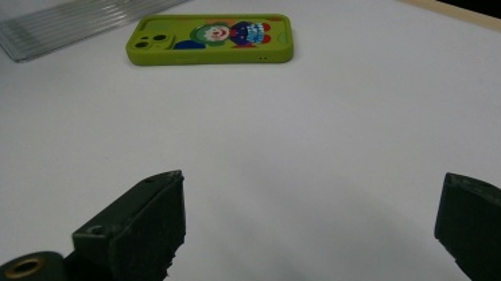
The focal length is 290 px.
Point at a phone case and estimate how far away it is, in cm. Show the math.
Pixel: (177, 39)
Endpoints: (129, 40), (291, 38)
Size in the image = sqrt((291 - 129)**2 + (40 - 38)**2) = 162 px
Physical size ~ 14.8 cm
Distance from the camera = focal length * physical size / size in the image = 290 * 14.8 / 162 = 26.5 cm
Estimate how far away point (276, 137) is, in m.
0.209
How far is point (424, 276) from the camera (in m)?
0.149
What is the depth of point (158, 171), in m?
0.190
